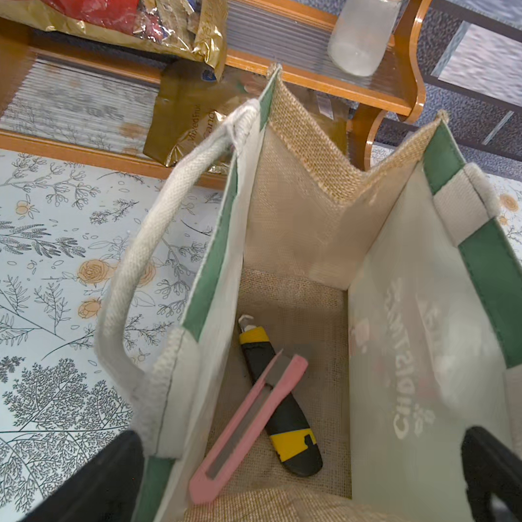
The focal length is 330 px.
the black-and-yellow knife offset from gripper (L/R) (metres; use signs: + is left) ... 0.009
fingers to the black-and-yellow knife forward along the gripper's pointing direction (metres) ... 0.141
